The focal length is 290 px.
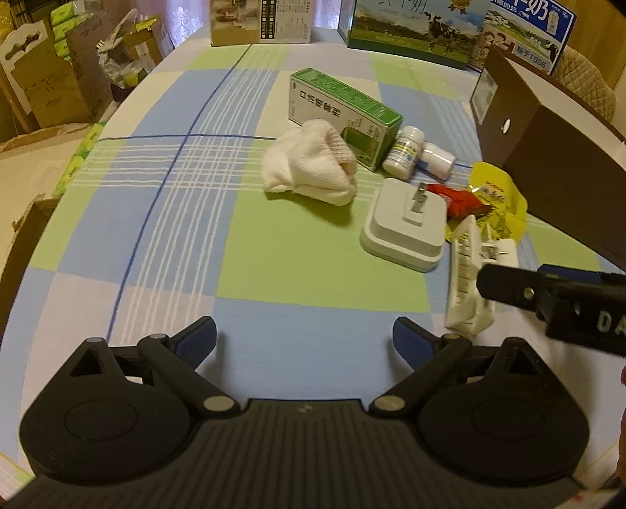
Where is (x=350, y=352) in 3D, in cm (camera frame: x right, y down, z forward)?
(2.8, 6.3, 17.3)

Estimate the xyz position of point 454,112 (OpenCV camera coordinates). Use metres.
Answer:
(0.220, -0.204, 0.357)

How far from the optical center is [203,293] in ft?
0.608

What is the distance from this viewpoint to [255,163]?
0.257m

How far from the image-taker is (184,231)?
211 millimetres

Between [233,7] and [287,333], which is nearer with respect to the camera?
[287,333]

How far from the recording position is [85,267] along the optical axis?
0.184 meters

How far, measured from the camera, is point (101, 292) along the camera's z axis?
175mm

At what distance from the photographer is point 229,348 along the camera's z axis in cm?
16.8

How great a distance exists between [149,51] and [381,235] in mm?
1003

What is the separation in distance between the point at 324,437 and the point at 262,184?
21.9 cm

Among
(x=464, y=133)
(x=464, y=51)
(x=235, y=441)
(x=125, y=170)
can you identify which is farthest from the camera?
(x=464, y=51)

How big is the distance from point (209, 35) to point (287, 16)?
177 millimetres

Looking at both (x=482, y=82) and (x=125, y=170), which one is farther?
(x=482, y=82)

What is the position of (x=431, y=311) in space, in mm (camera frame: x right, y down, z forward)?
(90, 43, 192)

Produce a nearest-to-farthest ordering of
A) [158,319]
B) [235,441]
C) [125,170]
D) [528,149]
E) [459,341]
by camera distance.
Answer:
[235,441] < [459,341] < [158,319] < [528,149] < [125,170]

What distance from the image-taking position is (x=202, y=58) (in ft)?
1.267

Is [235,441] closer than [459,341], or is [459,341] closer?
[235,441]

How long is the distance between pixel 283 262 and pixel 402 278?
0.087m

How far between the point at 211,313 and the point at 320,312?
0.071 metres

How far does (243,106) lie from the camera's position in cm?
30.8

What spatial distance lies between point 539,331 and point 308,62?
464mm

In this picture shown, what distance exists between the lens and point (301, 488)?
38mm
